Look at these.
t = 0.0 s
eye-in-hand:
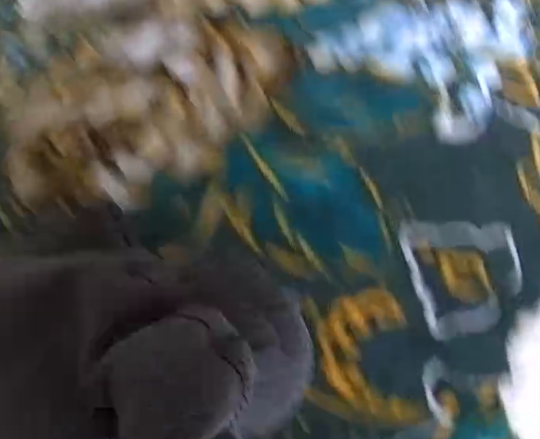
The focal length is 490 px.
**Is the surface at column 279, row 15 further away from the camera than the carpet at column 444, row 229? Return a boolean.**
True

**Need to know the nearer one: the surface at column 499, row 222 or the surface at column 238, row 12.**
surface at column 499, row 222

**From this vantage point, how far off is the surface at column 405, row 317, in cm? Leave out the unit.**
20.8

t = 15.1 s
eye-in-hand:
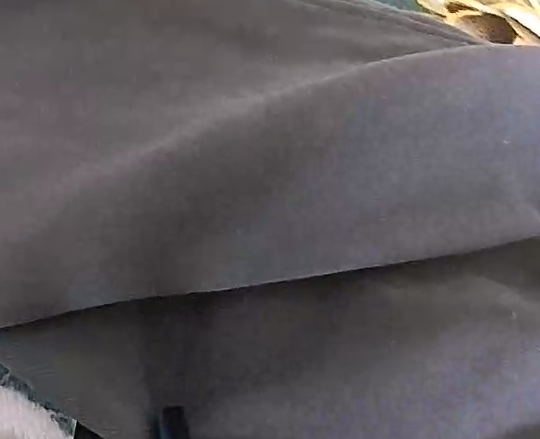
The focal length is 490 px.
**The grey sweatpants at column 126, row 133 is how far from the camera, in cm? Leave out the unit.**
11.3

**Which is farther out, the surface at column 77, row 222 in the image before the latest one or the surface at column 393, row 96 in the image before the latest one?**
surface at column 77, row 222 in the image before the latest one

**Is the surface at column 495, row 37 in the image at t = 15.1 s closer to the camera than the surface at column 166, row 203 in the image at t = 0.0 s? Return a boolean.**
True

